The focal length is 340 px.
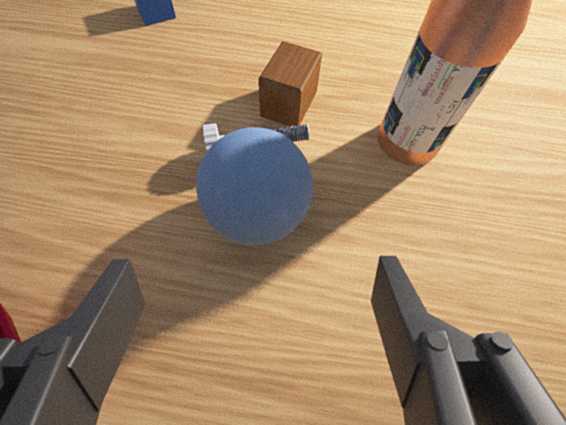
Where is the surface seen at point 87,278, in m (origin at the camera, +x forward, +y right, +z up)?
(0.201, -0.118, -0.040)

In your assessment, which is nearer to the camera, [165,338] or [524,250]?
[165,338]

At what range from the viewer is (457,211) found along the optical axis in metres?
0.228

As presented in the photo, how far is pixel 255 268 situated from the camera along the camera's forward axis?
0.206 m

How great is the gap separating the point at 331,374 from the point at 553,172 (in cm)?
21.7

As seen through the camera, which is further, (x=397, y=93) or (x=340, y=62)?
(x=340, y=62)

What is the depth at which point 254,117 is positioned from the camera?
26.3 centimetres

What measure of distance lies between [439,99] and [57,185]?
251 mm

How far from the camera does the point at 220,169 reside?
0.541 feet

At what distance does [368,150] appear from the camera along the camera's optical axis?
25.0 centimetres

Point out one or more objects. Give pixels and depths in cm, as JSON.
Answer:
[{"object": "block", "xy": [289, 83], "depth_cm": 22.5}, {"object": "ball", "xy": [254, 186], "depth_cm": 16.1}, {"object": "bottle", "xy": [447, 73], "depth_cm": 17.6}]

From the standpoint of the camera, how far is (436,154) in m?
0.243

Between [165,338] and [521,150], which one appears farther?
[521,150]

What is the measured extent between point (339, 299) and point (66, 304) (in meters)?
0.159

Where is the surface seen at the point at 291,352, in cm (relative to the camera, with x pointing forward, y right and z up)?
(18.5, 0.5, -7.7)

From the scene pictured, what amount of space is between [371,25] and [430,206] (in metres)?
0.196

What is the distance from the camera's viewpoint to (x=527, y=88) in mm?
284

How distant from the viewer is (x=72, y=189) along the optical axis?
0.229 metres
